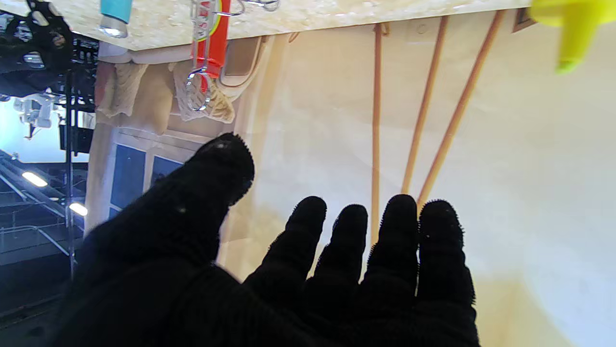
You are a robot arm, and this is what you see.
> Report the depth value at point (555,306).
30.4 cm
> Between point (42,207) and point (546,193), what's closest to the camera?
point (546,193)
> Relative to the camera, is point (594,278) farther off than point (250,206)? (yes/no)
no
> What's the z-distance of point (477,236) from the camera?
35.9 cm
> What is the depth value of point (522,186)?
33.2 cm
